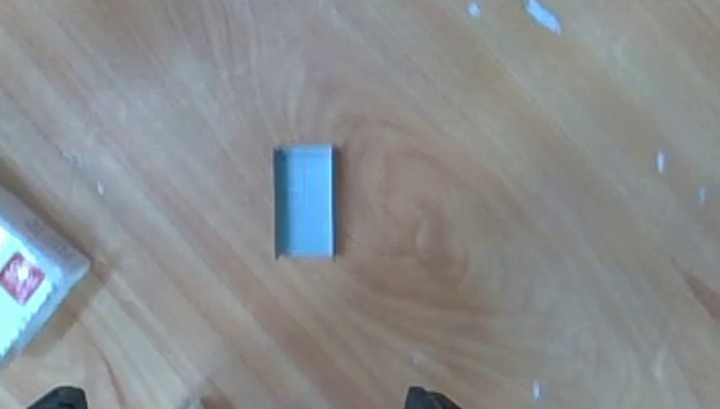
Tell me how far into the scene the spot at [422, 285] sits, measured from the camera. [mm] 193 mm
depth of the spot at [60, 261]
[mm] 179 mm
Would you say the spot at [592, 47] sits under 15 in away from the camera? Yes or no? yes
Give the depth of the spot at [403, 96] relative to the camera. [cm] 18.9 cm
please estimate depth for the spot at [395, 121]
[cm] 18.9 cm
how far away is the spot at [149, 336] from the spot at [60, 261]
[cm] 2.9 cm
